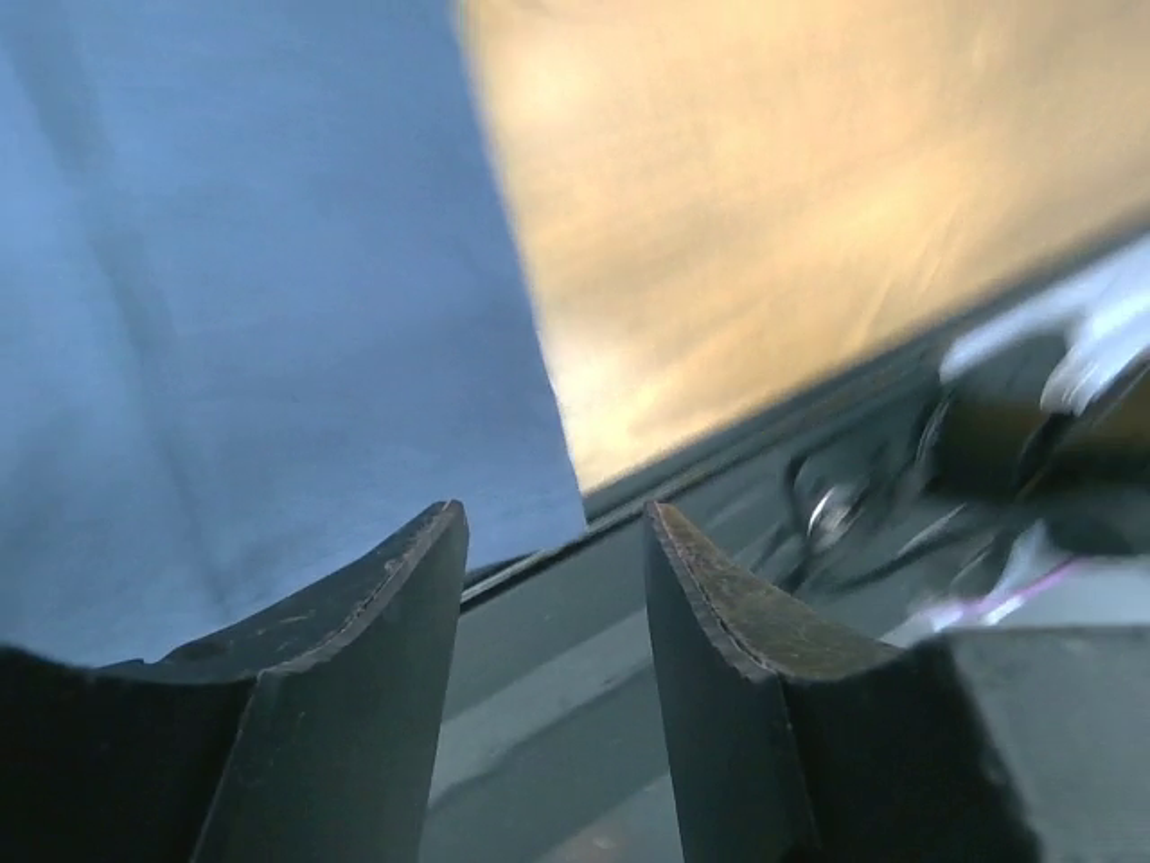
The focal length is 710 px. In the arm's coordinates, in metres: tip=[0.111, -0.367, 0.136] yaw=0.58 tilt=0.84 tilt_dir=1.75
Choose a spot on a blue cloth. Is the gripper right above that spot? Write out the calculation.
Blue cloth: at (270, 349)
Spot straight below the gripper: (436, 447)
Offset right in the picture ≈ -0.054 m
Offset up in the picture ≈ 0.036 m
Picture right, in the arm's axes = (cos(yaw), sin(yaw)) = (cos(0.58), sin(0.58)) = (0.836, 0.548)
Picture up, in the arm's axes = (-sin(yaw), cos(yaw)) = (-0.548, 0.836)
Move = offset right · picture right + offset up · picture up = -0.054 · (0.836, 0.548) + 0.036 · (-0.548, 0.836) = (-0.065, 0.001) m
Target = tip + move = (0.111, -0.367) + (-0.065, 0.001) = (0.046, -0.366) m
Distance to move = √((-0.065)² + 0.001²) = 0.065 m
Lined up (within 0.02 m)? 0.065 ≥ 0.02, so no
